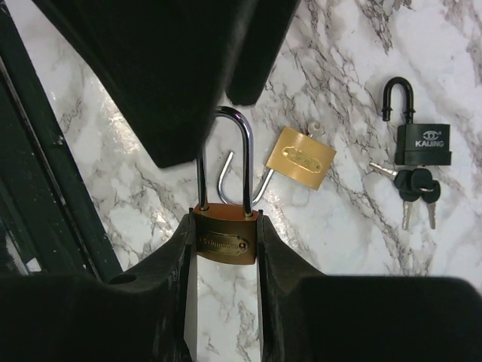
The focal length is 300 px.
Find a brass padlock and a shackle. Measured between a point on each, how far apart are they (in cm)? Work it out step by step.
Brass padlock: pixel (298, 156), depth ≈ 32.8 cm
Shackle: pixel (227, 112), depth ≈ 11.3 cm
Difference in the image plane ≈ 6.8 cm
Depth difference = 32.8 - 11.3 = 21.5 cm
Straight-line distance = √(difference in the image plane² + depth difference²) = √(6.8² + 21.5²) = 22.5 cm
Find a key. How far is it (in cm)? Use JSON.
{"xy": [431, 197], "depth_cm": 35.7}
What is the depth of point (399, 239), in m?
0.37
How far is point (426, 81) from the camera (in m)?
0.35
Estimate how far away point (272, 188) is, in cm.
34.7
